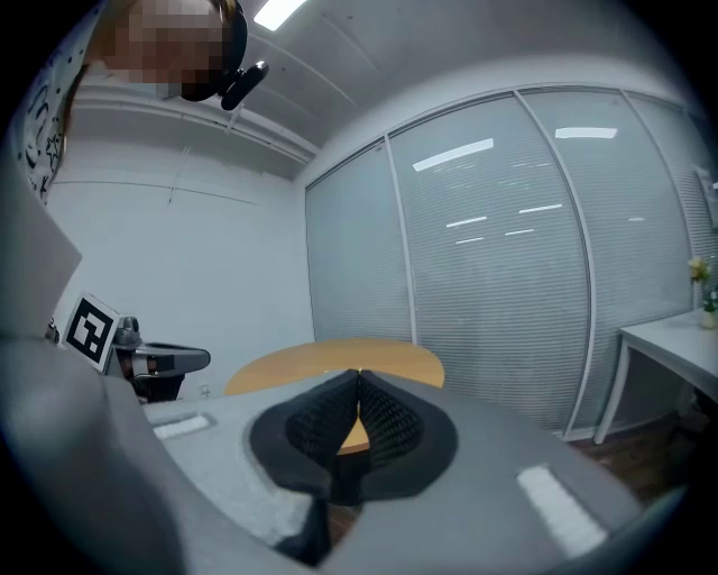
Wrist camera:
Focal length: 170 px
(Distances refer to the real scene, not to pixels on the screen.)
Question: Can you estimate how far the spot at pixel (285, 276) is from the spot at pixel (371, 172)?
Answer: 4.4 ft

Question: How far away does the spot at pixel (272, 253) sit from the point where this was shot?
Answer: 5.5 ft

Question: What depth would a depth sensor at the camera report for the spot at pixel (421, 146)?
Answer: 3.4 ft

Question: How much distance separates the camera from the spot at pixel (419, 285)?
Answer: 3.6 ft

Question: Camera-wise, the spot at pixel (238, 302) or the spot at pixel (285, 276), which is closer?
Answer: The spot at pixel (238, 302)

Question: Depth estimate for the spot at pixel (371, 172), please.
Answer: 4.3 ft

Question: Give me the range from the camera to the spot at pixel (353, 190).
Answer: 4.7 ft

